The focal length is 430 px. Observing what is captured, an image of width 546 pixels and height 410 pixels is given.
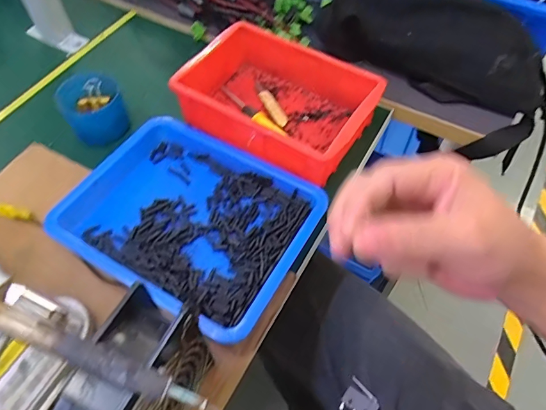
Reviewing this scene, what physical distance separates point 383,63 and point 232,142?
0.225 m

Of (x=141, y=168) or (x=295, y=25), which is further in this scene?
(x=295, y=25)

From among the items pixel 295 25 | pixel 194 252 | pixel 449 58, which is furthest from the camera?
pixel 295 25

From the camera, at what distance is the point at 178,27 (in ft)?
1.964

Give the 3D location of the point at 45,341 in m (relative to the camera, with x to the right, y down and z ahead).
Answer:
(-0.111, 0.066, 0.207)

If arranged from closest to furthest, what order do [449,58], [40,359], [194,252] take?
[40,359]
[194,252]
[449,58]

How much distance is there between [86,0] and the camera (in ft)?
2.106

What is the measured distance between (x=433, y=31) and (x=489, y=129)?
0.135 metres

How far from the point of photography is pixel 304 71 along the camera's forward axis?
502 mm

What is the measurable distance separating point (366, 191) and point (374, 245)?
1.30 inches

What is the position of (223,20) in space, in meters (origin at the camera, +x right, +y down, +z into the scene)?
(-0.068, -0.250, 0.579)

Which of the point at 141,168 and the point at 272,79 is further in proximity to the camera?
the point at 272,79

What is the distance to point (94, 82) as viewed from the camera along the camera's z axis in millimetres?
482

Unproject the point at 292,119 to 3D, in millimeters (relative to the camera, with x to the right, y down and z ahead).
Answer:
(22, -99, 497)

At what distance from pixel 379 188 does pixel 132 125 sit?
0.351 meters

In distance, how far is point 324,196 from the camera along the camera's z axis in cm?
41.7

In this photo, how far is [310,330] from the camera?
500mm

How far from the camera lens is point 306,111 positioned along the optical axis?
50.5 cm

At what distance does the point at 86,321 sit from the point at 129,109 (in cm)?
25.2

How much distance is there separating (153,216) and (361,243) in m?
0.252

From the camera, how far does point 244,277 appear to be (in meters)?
0.380

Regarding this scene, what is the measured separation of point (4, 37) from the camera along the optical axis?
586 mm

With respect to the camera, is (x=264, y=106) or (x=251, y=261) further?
(x=264, y=106)
